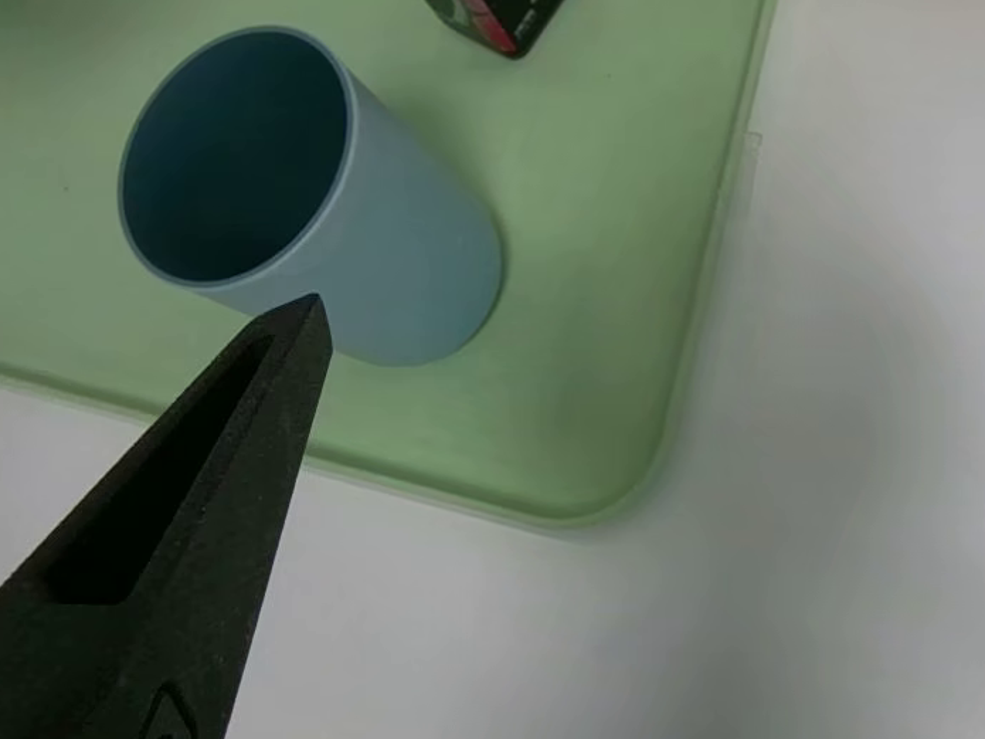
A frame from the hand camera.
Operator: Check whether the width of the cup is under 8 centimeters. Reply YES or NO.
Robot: YES
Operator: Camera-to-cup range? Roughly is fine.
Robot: approximately 29 centimeters
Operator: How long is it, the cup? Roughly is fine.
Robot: approximately 11 centimeters
